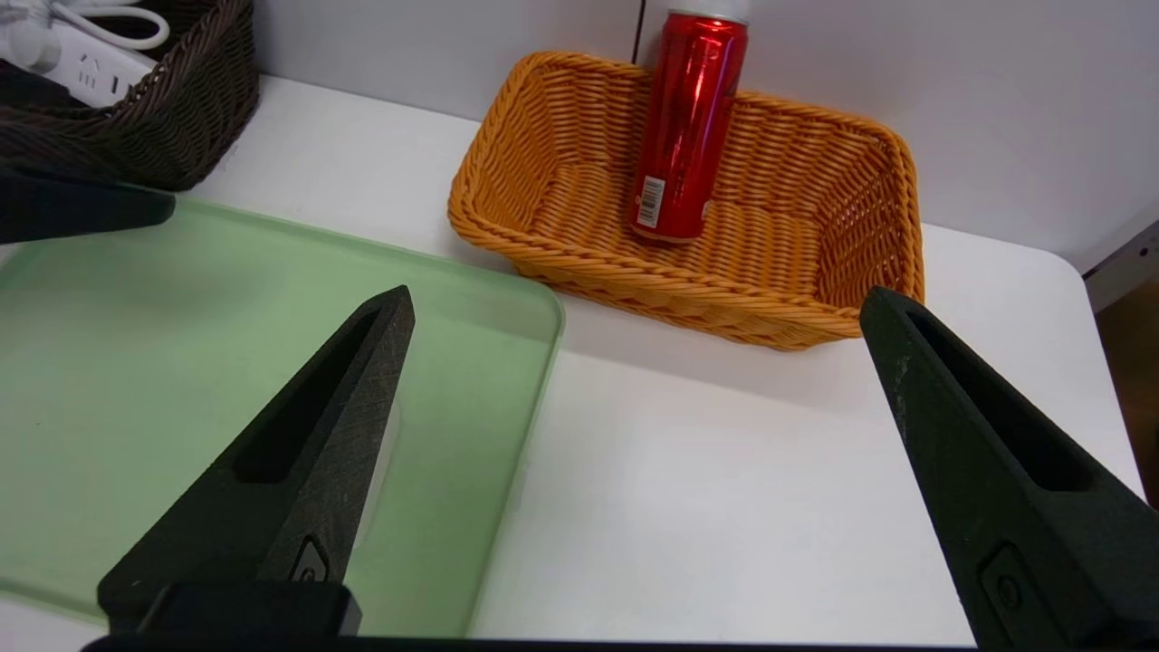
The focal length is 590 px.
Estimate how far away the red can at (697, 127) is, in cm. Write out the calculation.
Real size: about 5.4 cm
Edge pixels: (648, 118), (726, 133)
Apparent size = sqrt((726 - 648)^2 + (133 - 118)^2) = 79 px
Depth = focal length * real size / apparent size = 590 * 5.4 / 79 = 40.3 cm
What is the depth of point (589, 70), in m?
0.453
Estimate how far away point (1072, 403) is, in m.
0.423
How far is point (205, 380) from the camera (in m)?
0.377
